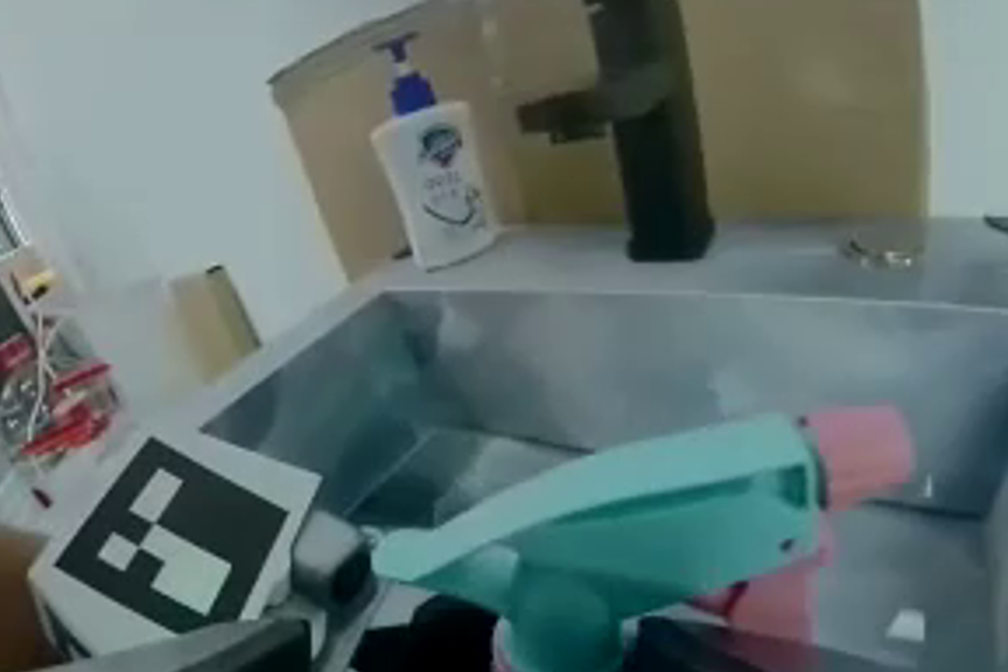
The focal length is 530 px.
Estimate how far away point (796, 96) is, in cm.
29.3
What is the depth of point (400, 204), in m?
0.395
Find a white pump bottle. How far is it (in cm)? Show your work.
Pixel: (432, 173)
Edges: (381, 174), (474, 141)
Apparent size = √((474 - 381)² + (174 - 141)²) = 99 px
True size ≈ 7.4 cm
Depth = focal length × true size / apparent size = 530 × 7.4 / 99 = 39.6 cm
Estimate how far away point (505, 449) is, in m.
0.414
